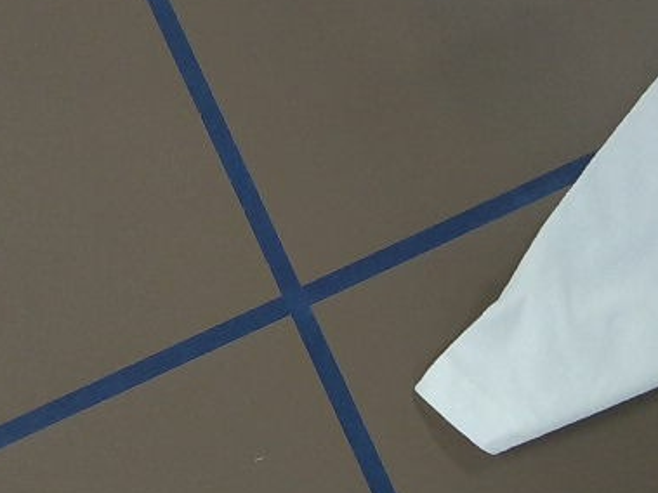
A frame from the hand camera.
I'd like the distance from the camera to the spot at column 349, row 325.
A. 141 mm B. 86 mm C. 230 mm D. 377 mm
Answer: D
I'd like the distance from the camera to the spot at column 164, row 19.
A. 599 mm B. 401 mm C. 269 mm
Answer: B
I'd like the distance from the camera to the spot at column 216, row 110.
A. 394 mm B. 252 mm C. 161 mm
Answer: A
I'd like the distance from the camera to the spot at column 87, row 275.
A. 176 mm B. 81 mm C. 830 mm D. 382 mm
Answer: D
